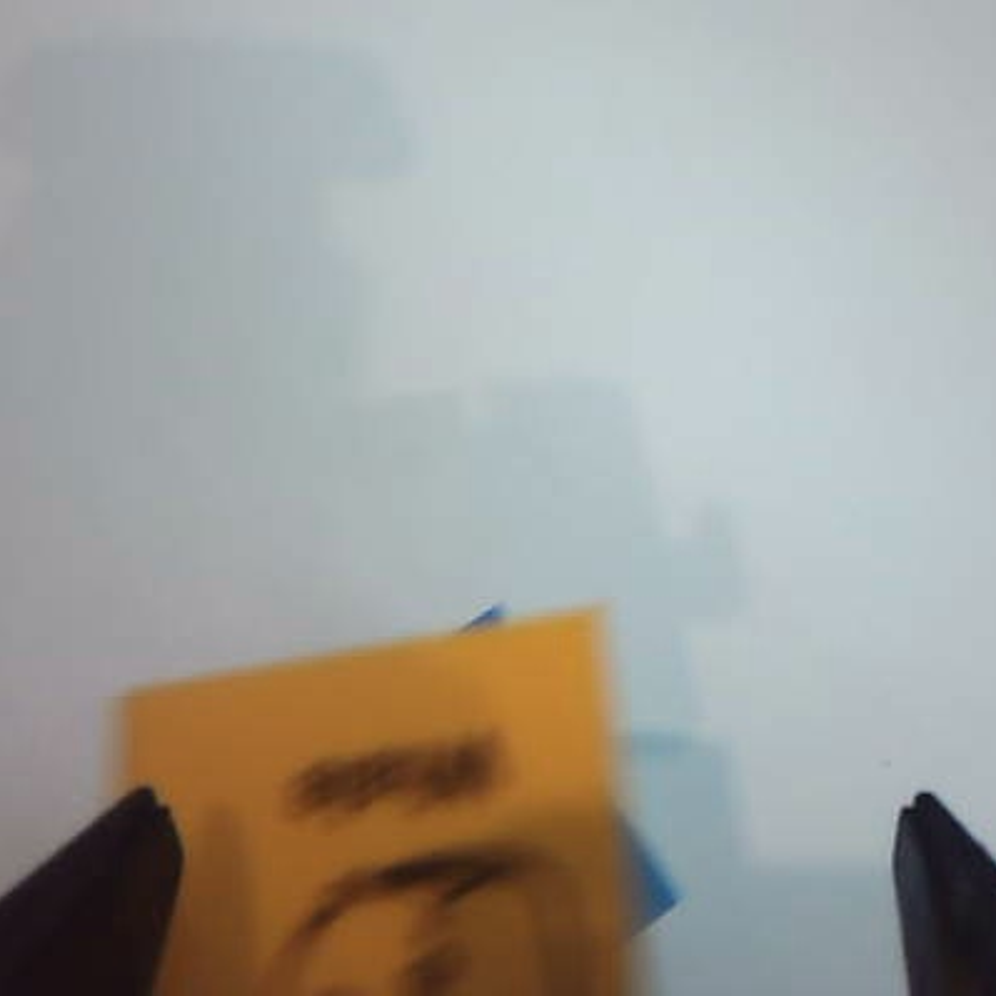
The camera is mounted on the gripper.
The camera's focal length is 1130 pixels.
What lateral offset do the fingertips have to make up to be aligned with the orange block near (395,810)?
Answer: 0.7 inches left
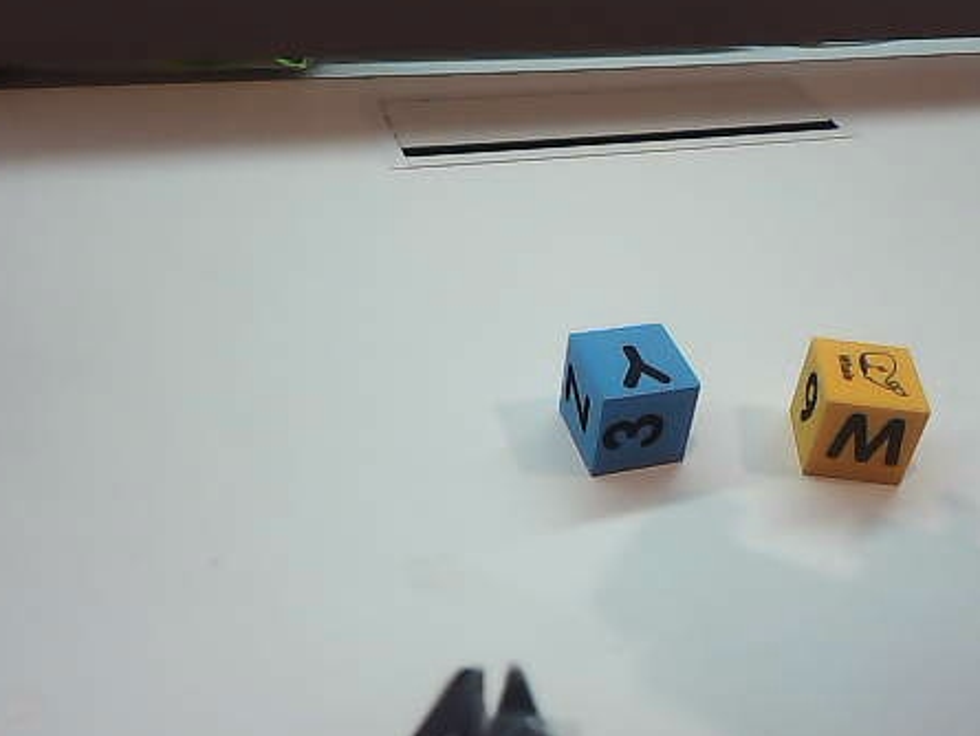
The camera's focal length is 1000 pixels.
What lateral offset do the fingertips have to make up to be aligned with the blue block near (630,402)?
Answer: 1.0 inches right
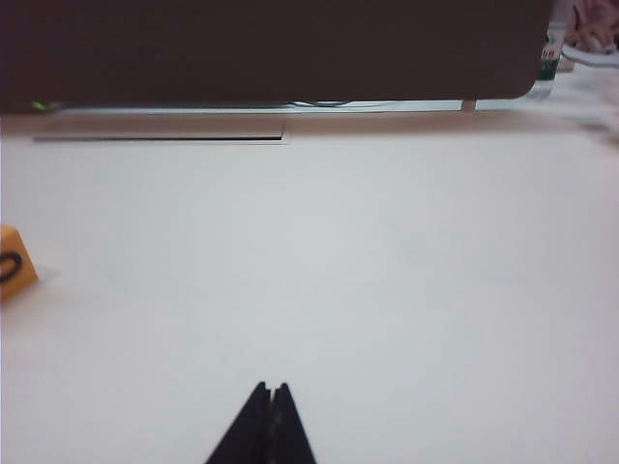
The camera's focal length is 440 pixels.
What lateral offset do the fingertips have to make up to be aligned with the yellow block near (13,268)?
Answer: 9.3 inches left
